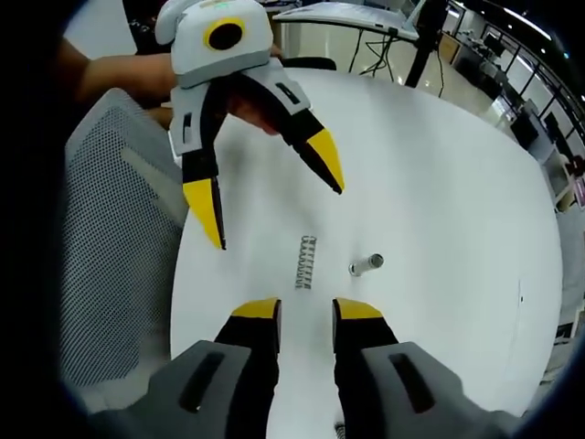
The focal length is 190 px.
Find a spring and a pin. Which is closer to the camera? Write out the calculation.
Spring: at (306, 262), depth ≈ 19.3 cm
Pin: at (366, 266), depth ≈ 14.7 cm
Compare the depths: 14.7 < 19.3
Closer to the camera: pin
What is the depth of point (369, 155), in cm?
24.6
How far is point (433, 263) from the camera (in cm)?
19.1
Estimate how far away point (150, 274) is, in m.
0.183
